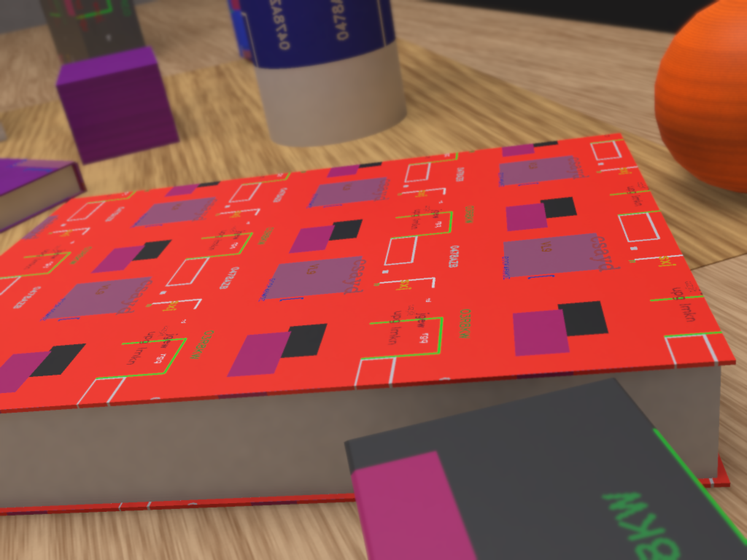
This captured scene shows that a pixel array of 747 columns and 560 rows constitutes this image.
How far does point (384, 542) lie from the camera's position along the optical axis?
0.10m

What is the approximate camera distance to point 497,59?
20.07 inches

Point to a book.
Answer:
(336, 323)

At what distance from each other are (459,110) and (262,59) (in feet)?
0.34

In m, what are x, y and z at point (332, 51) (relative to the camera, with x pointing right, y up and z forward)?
(-0.020, 0.109, 0.378)

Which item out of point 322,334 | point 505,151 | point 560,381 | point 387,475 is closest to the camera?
point 387,475

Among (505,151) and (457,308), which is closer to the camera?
(457,308)

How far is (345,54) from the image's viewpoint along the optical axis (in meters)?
0.38

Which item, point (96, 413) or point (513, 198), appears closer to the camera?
point (96, 413)

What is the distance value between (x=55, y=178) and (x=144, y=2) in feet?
3.43

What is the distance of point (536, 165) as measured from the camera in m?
0.24

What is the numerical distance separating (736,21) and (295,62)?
0.21 m

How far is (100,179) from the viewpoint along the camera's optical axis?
1.355ft

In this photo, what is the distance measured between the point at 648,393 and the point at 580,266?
0.04m

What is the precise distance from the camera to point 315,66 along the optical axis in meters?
0.38

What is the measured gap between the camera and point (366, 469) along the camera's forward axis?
116 millimetres

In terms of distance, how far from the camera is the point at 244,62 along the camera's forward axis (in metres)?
0.65

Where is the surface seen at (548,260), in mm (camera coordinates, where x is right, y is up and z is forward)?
(40, 4, 183)
